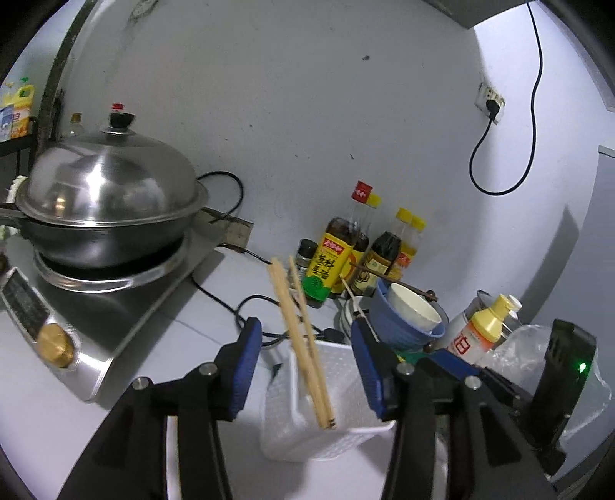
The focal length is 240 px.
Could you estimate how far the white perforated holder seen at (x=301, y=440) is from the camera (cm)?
approximately 15.7 cm
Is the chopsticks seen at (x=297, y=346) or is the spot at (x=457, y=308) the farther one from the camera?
the spot at (x=457, y=308)
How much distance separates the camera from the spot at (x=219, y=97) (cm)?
approximately 40.8 cm
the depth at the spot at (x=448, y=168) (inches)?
approximately 17.9 in
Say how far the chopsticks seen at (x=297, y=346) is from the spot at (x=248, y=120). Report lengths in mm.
approximately 462 mm
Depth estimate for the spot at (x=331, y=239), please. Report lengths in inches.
approximately 16.6 in
